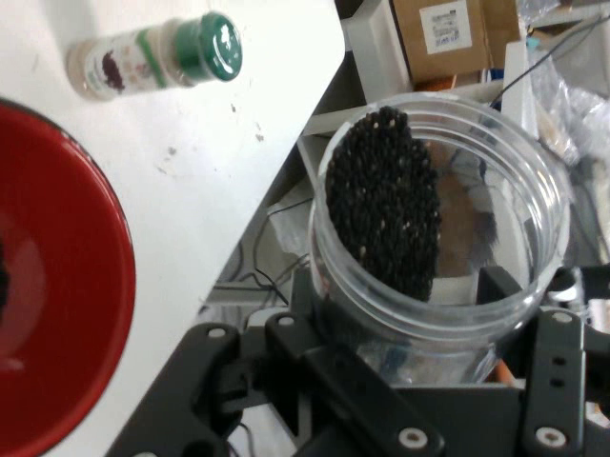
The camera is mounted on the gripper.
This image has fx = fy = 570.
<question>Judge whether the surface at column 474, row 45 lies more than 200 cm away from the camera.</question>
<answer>No.</answer>
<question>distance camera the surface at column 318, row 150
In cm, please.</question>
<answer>134.8 cm.</answer>
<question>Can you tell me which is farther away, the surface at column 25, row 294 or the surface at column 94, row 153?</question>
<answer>The surface at column 94, row 153.</answer>
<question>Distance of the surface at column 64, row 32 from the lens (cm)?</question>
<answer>34.6 cm.</answer>
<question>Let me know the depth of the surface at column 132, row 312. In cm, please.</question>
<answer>30.3 cm.</answer>
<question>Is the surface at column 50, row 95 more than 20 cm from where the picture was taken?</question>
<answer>Yes.</answer>
